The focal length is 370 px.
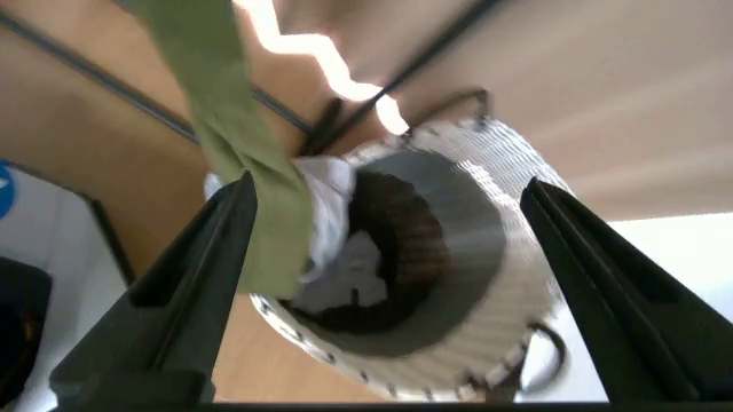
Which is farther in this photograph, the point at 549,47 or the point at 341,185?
the point at 549,47

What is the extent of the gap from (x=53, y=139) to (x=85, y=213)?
323 mm

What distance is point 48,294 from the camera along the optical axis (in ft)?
1.401

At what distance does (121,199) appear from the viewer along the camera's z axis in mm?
697

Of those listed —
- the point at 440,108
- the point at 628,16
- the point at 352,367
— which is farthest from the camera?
the point at 440,108

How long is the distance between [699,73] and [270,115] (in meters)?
0.765

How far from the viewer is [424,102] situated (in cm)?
88.8

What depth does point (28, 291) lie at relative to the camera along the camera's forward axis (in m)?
0.423

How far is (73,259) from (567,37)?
75.9cm

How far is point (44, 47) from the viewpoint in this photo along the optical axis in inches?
25.84

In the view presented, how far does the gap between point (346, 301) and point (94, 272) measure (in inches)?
19.09

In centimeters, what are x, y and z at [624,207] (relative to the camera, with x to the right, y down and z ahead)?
(62.0, -0.5, 88.0)

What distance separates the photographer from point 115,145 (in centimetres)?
69.5

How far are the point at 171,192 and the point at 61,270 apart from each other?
1.046ft

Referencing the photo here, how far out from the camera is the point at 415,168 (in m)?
0.700

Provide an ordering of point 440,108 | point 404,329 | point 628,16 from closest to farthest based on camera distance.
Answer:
point 628,16
point 404,329
point 440,108

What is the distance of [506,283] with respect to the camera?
0.635m

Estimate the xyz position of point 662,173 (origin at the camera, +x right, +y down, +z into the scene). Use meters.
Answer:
(0.595, -0.073, 0.735)

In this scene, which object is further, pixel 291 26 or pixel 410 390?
pixel 291 26

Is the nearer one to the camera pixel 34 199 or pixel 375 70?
pixel 34 199

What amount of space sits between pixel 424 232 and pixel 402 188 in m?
0.122

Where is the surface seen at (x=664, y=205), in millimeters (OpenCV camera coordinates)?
(657, -10, 806)

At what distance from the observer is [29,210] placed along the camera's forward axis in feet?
1.424
